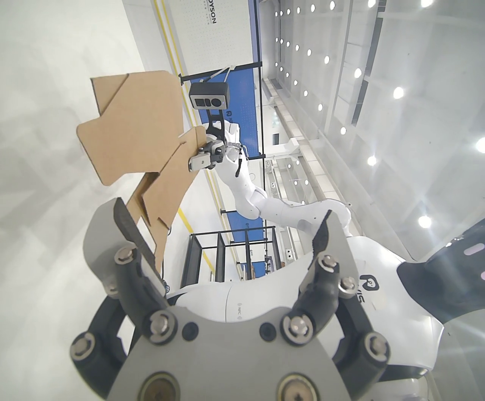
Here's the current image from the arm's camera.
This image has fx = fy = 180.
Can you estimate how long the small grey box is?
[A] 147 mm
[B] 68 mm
B
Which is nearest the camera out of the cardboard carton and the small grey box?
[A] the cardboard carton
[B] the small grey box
A
